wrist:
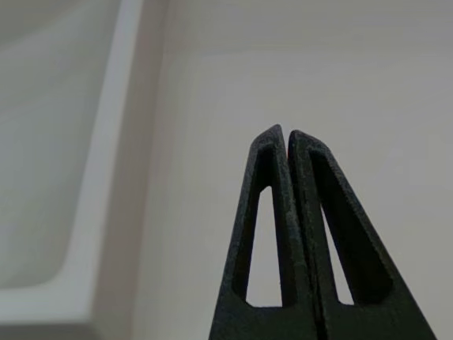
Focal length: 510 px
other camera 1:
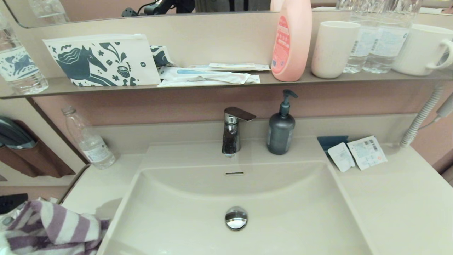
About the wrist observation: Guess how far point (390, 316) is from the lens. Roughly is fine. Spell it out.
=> seventy-six millimetres
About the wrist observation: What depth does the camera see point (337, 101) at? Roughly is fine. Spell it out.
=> three hundred thirty-three millimetres
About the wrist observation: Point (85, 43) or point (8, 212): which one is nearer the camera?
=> point (8, 212)
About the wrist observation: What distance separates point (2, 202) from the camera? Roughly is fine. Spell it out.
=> three hundred forty-six millimetres
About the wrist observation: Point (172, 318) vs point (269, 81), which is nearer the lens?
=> point (172, 318)
